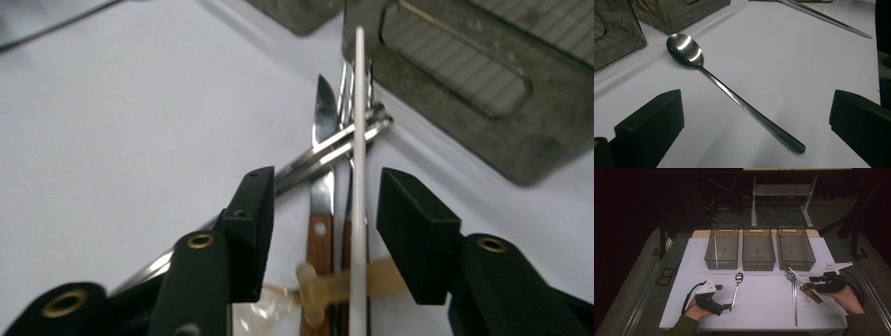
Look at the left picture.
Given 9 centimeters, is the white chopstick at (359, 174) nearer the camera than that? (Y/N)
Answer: N
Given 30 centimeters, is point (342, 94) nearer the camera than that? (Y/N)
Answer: Y
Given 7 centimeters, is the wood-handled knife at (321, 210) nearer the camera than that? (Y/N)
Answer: N
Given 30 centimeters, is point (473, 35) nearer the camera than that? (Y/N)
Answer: Y
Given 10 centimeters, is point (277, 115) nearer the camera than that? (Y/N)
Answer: N
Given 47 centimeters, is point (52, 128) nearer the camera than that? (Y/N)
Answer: Y
